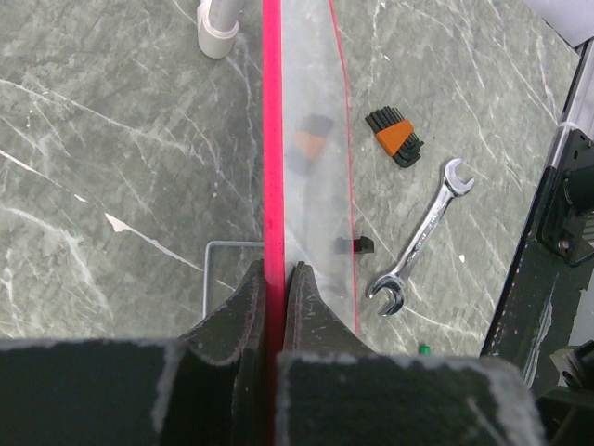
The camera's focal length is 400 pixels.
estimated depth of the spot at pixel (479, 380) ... 3.2 centimeters.
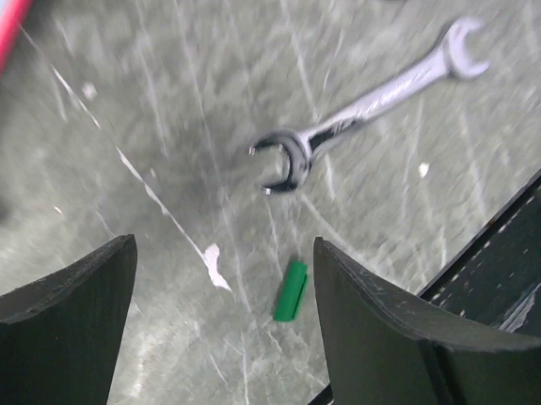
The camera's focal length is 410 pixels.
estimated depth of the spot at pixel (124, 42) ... 24.1 centimeters.
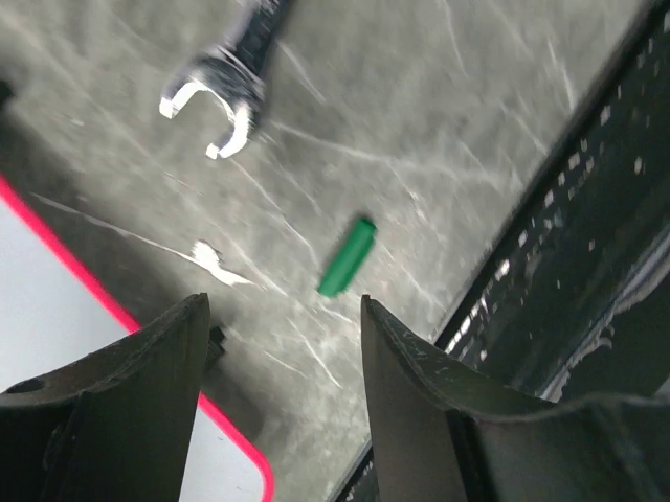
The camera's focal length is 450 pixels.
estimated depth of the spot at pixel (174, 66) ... 19.4 centimeters.
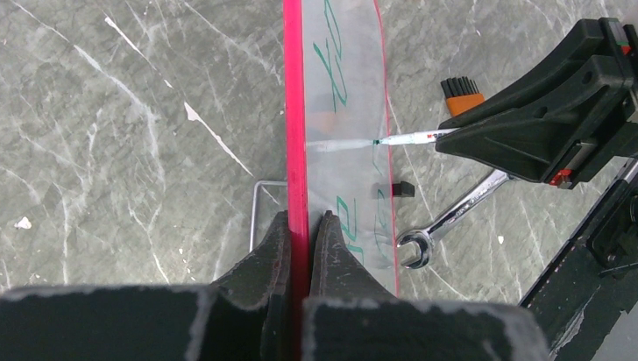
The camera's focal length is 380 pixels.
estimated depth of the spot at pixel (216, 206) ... 38.2 centimeters.
